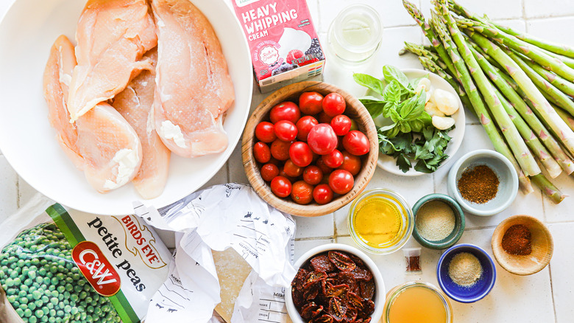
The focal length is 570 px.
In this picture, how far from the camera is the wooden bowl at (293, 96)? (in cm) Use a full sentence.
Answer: From the viewpoint of this photo, the wooden bowl at (293, 96) is 58.2cm away.
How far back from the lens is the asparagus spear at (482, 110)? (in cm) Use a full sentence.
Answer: In this image, the depth of the asparagus spear at (482, 110) is roughly 60.9cm.
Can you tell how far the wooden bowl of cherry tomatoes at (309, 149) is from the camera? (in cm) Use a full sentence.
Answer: Along the camera's viewing axis, the wooden bowl of cherry tomatoes at (309, 149) is 55.9cm out.
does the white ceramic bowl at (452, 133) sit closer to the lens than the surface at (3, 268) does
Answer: nope
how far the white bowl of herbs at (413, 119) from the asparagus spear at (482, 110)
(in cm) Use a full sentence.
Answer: As the crow flies, the white bowl of herbs at (413, 119) to the asparagus spear at (482, 110) is 8.1cm.
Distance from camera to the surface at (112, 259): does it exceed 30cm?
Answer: yep
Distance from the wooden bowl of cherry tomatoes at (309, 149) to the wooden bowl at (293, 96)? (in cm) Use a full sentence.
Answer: The straight-line distance between the wooden bowl at (293, 96) and the wooden bowl of cherry tomatoes at (309, 149) is 6.1cm.
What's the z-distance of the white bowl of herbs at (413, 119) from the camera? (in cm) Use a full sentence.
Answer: From where the picture was taken, the white bowl of herbs at (413, 119) is about 58.8cm away.
